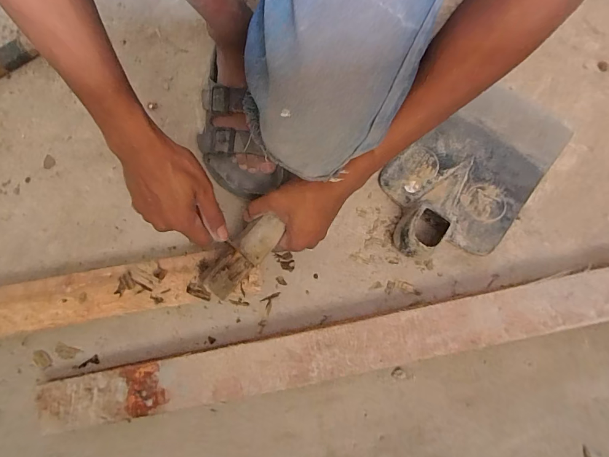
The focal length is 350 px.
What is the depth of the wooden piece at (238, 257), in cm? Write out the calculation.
Endpoints: (278, 218), (208, 291)
Actual size ≈ 11.7 cm
Apparent size = √((278 − 208)² + (291 − 218)²) = 101 px
Depth = focal length × actual size ÷ apparent size = 350 × 11.7 ÷ 101 = 40.5 cm
